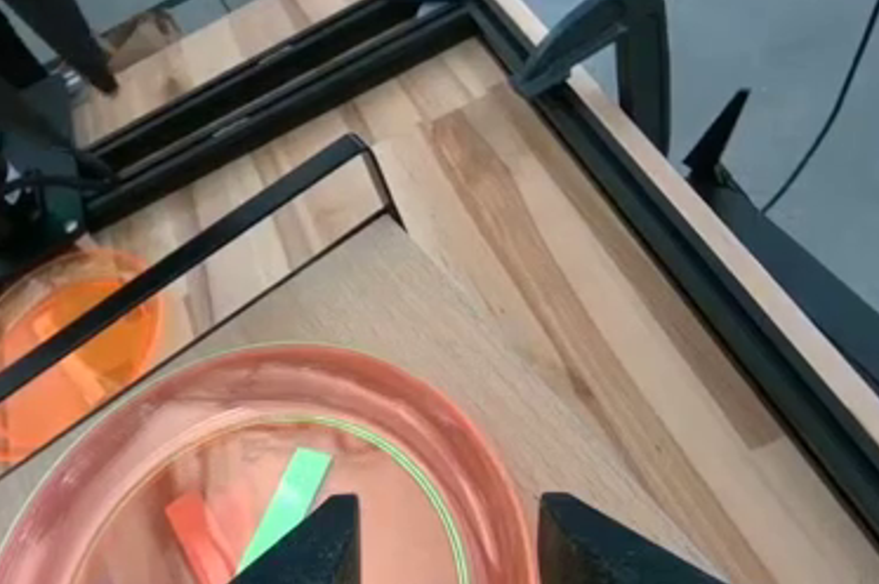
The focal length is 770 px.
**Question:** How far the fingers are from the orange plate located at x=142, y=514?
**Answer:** About 5.7 inches from the orange plate located at x=142, y=514.

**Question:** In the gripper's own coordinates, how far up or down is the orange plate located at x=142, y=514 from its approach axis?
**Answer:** The gripper's vertical error to the orange plate located at x=142, y=514, expressed in its own frame, is 2.3 inches down.

